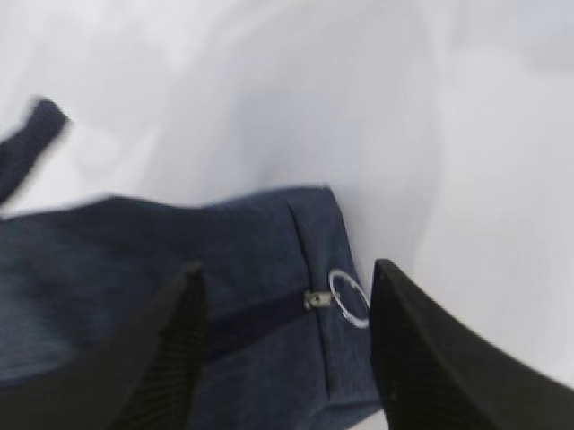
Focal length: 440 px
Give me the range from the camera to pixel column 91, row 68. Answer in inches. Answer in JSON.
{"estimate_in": 18.0}
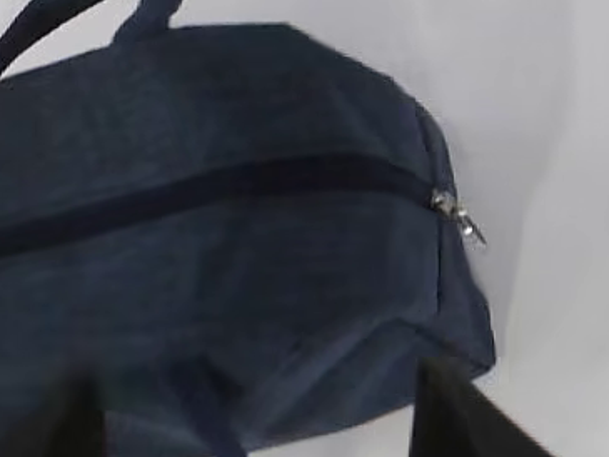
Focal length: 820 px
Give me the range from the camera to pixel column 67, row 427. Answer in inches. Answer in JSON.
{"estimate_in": 3.8}
